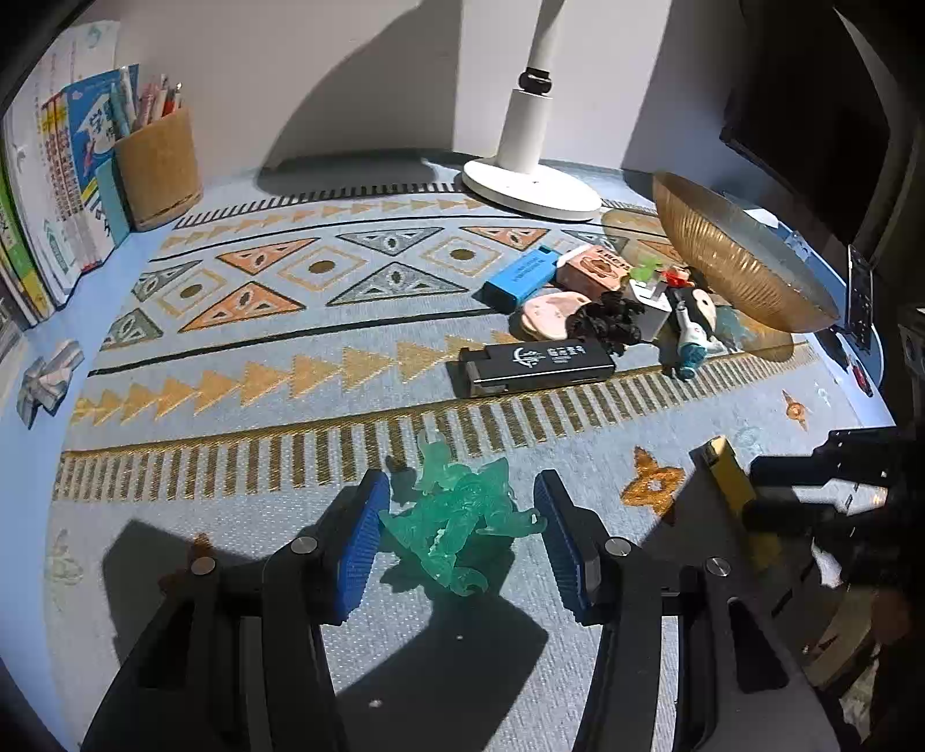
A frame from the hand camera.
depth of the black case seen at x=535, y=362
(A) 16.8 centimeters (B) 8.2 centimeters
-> (A) 16.8 centimeters
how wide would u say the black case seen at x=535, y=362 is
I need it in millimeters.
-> 24 millimeters
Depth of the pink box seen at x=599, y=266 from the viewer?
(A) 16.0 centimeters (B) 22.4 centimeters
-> (B) 22.4 centimeters
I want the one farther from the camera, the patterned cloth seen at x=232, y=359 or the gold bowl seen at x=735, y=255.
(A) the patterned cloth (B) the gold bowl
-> (B) the gold bowl
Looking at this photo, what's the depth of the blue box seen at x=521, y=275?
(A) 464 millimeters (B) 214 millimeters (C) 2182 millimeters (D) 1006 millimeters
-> (B) 214 millimeters
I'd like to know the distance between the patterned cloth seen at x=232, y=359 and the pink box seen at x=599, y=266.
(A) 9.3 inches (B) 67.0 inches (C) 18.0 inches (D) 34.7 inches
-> (A) 9.3 inches
